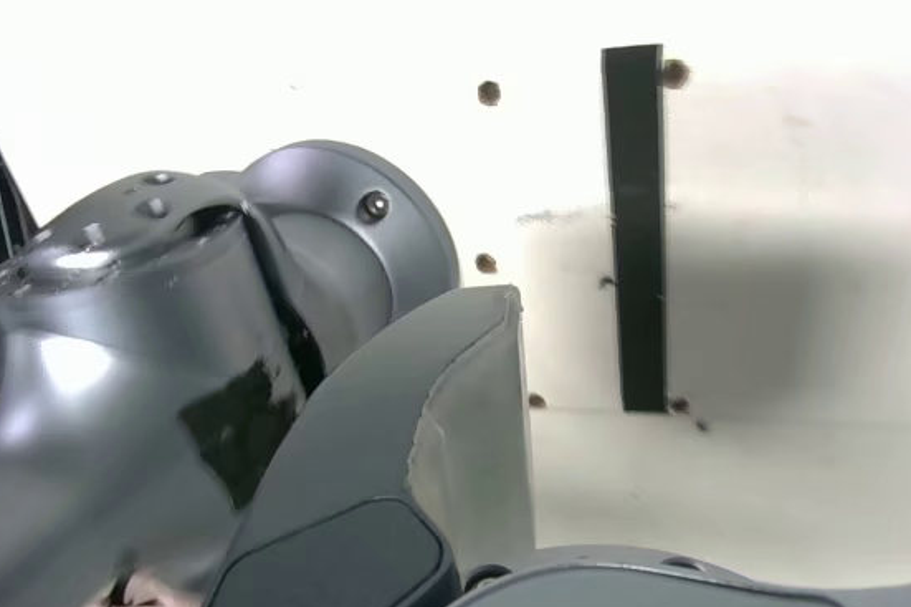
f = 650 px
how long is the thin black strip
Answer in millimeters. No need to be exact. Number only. 148
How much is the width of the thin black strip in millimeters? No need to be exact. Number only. 19
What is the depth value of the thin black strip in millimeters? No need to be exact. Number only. 243
